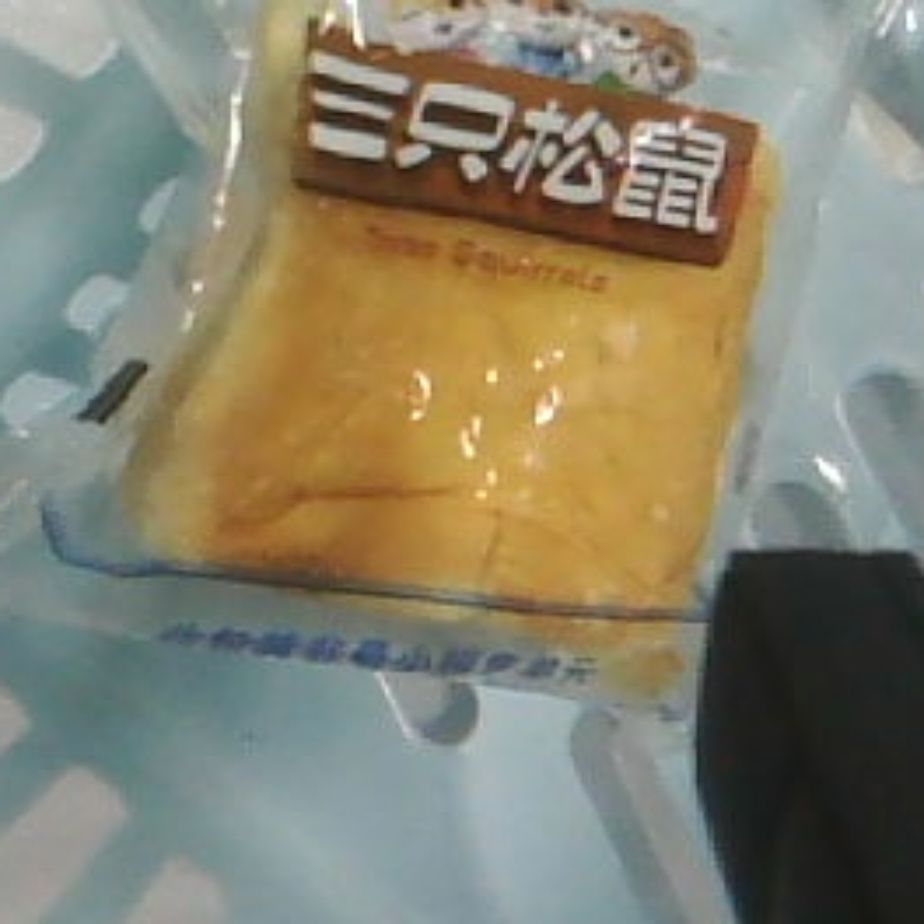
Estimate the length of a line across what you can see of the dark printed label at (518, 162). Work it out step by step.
True size ≈ 1.8 cm
Endpoints: (506, 222), (536, 75)
Size in pixels = sqrt((536 - 506)^2 + (222 - 75)^2) = 150 px
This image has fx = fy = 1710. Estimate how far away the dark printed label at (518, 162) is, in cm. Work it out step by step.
Depth = focal length * true size / size in pixels = 1710 * 1.8 / 150 = 20.5 cm
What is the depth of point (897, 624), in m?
0.102
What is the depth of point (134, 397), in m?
0.203
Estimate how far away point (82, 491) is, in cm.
20.5
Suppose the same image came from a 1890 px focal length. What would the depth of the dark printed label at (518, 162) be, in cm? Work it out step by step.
Depth = focal length * true size / size in pixels = 1890 * 1.8 / 150 = 22.7 cm
